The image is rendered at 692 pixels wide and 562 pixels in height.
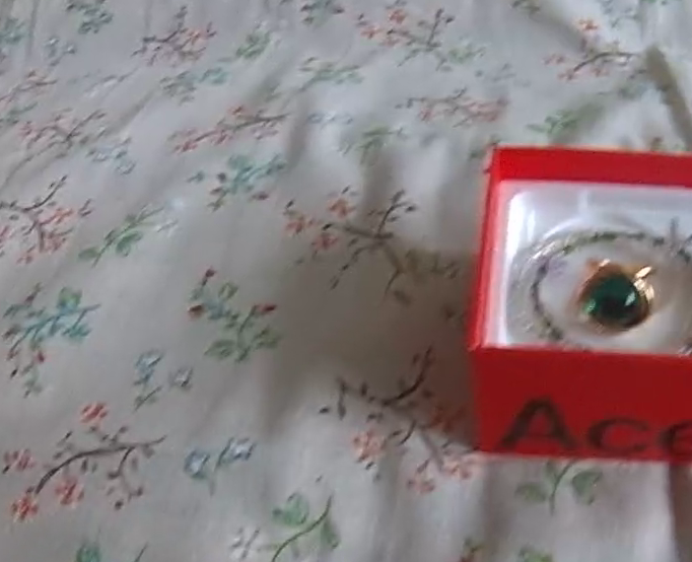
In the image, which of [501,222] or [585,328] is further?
[501,222]

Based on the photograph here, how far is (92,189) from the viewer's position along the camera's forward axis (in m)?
0.368

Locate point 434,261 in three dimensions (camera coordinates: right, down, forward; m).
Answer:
(0.035, -0.008, 0.300)

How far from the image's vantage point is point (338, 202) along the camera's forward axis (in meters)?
0.333

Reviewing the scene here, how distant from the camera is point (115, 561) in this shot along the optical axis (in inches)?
8.82

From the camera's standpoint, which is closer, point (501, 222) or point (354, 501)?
point (354, 501)

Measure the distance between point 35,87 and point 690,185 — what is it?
451mm

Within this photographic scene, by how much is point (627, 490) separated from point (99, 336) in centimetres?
21.2

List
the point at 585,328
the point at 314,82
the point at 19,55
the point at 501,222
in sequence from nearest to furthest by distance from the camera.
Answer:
1. the point at 585,328
2. the point at 501,222
3. the point at 314,82
4. the point at 19,55

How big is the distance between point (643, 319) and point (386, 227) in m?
0.128

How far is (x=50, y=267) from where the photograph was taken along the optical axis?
0.329 m

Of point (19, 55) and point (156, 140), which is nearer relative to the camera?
point (156, 140)

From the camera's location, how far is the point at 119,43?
0.521 m

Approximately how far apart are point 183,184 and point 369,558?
0.690 feet

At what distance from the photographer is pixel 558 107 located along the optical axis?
38.4cm

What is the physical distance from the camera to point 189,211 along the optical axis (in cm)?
34.1

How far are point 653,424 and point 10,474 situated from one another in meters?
0.228

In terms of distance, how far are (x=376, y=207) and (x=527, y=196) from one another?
0.080 m

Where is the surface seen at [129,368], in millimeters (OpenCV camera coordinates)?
(-85, 31, 283)

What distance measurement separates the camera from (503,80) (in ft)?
1.369

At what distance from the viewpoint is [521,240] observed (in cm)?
25.6

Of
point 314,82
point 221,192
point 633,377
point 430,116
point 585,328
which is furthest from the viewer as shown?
point 314,82

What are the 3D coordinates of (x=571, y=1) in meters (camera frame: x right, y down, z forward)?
(0.135, -0.184, 0.439)
